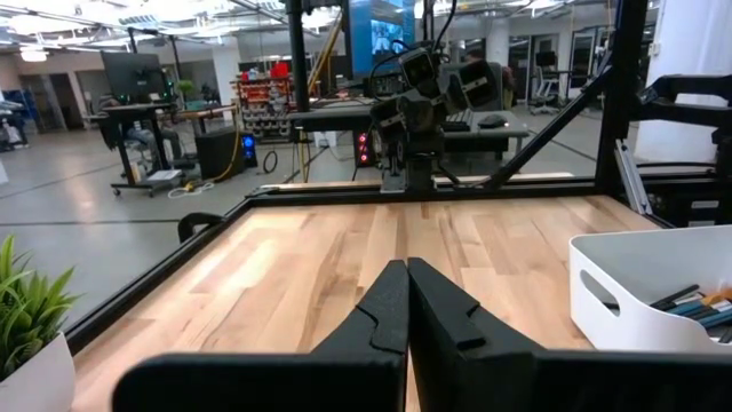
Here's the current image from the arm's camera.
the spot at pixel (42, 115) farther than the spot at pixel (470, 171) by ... 3.98 meters
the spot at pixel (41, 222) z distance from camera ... 3.51 meters
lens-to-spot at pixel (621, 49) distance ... 0.61 meters
